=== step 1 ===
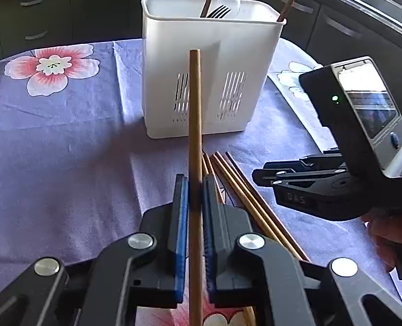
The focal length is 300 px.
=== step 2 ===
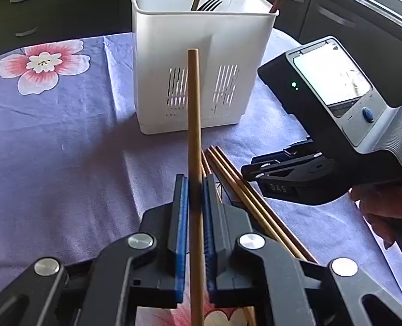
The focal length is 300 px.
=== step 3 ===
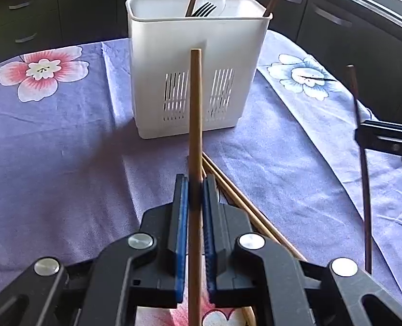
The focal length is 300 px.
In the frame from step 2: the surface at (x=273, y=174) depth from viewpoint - 0.23 metres.
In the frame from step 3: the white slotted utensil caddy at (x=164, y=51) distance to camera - 0.26 metres.
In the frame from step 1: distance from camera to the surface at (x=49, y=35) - 1.50 metres.
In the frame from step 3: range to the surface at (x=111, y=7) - 1.65 metres.
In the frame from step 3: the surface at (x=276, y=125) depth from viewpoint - 0.40 metres.
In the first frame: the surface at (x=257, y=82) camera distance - 0.33 metres.
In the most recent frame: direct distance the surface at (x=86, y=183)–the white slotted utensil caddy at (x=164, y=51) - 0.16 metres.
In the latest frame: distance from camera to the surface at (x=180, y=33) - 0.25 metres.
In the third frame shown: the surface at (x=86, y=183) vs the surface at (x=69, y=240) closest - The surface at (x=69, y=240).
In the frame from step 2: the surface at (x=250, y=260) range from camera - 0.08 metres.
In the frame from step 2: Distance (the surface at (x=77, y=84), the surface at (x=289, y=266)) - 0.40 metres.
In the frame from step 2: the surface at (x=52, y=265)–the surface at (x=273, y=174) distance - 0.19 metres.
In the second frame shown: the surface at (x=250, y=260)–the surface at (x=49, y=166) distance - 0.28 metres.
